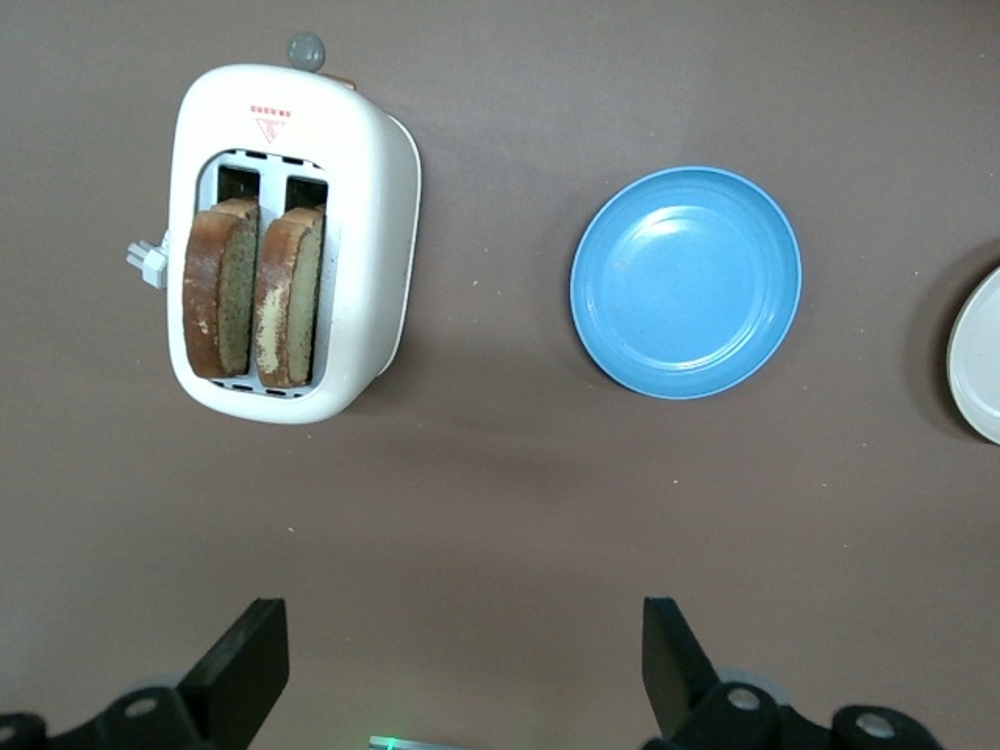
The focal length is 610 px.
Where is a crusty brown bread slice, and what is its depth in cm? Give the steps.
Position in the image: (221, 257)
Edges: (212, 378), (224, 201)
Span in pixels = √((224 − 212)² + (378 − 201)²) = 177 px
Real span ≈ 10.3 cm
Distance = focal length × real span ÷ span in pixels = 610 × 10.3 ÷ 177 = 35.5 cm
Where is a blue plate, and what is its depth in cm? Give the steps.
Position in the image: (685, 285)
Edges: (685, 167), (685, 397)
Span in pixels = 397 − 167 = 230 px
Real span ≈ 19.7 cm
Distance = focal length × real span ÷ span in pixels = 610 × 19.7 ÷ 230 = 52.2 cm
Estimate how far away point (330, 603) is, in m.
0.619
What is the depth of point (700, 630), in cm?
62.8
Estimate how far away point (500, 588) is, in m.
0.615
